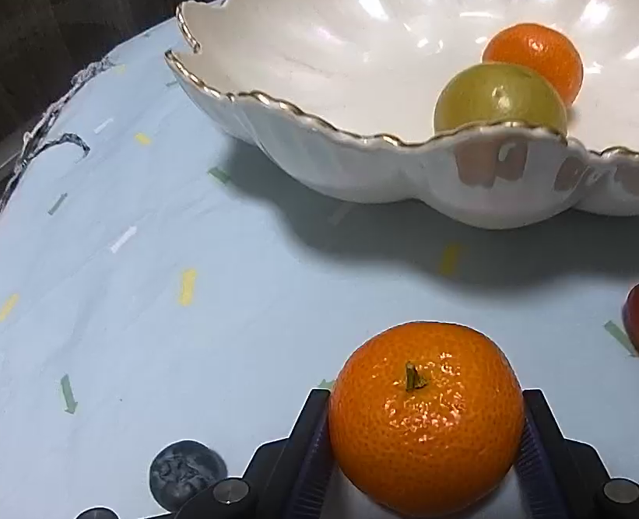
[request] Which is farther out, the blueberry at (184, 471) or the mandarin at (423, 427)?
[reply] The blueberry.
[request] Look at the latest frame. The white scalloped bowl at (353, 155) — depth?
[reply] 4.8 inches.
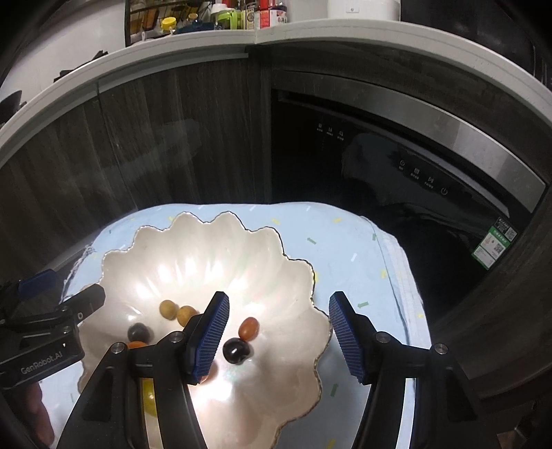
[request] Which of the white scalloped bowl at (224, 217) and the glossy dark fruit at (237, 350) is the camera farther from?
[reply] The white scalloped bowl.
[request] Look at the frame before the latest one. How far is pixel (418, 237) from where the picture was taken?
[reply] 6.7 inches.
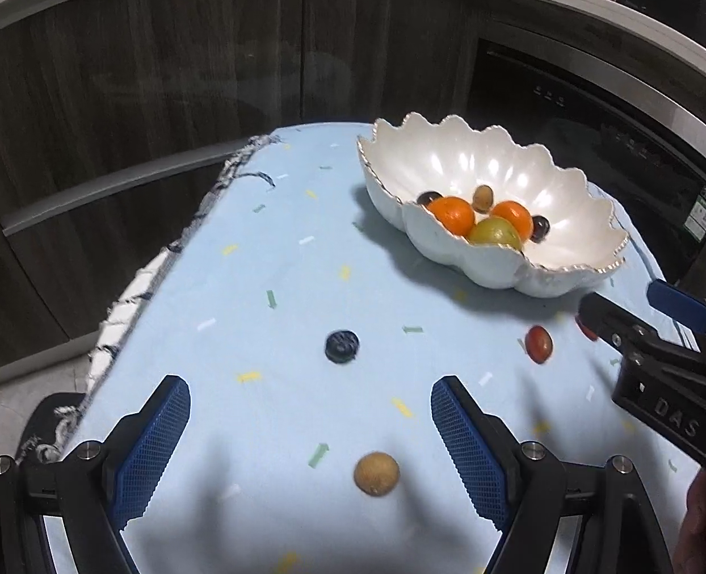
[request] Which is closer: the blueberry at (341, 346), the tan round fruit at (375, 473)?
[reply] The tan round fruit.
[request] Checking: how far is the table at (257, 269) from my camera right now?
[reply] 10.4 inches.
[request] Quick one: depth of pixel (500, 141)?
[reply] 15.7 inches.
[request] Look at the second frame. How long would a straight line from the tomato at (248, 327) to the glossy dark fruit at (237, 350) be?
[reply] 1.1 inches.
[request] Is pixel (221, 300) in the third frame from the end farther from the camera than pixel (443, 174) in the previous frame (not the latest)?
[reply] No.
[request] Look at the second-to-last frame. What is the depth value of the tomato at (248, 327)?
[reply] 8.2 inches.
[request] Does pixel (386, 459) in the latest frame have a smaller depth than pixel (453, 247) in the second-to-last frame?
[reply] Yes.
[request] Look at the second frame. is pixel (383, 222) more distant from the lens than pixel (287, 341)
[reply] Yes.
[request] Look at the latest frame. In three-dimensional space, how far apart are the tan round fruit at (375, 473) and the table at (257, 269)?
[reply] 7.0 inches.
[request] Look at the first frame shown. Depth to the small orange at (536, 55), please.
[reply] 6.6 inches.
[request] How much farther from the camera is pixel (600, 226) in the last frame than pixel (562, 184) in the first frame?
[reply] 7.6 inches.
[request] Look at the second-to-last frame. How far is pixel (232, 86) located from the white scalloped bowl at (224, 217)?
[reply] 15.2 inches.
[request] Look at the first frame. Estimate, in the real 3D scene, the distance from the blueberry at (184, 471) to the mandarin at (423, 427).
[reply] 2.8 inches.
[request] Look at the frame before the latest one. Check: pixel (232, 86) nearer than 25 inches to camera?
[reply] Yes.
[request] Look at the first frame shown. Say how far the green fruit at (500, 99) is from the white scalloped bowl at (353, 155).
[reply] 2.3 inches.
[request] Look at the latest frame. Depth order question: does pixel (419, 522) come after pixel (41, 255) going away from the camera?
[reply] No.
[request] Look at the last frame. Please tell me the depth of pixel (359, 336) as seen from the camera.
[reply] 9.2 inches.
